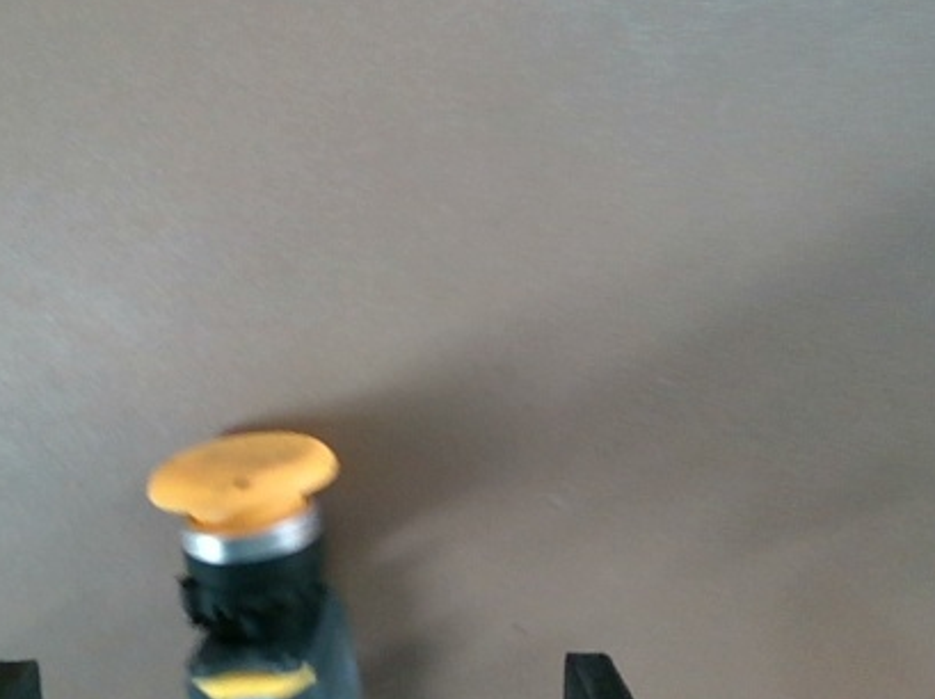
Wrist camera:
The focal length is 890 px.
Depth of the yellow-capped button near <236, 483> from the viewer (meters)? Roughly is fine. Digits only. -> 0.18
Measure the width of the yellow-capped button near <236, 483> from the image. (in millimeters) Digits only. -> 36
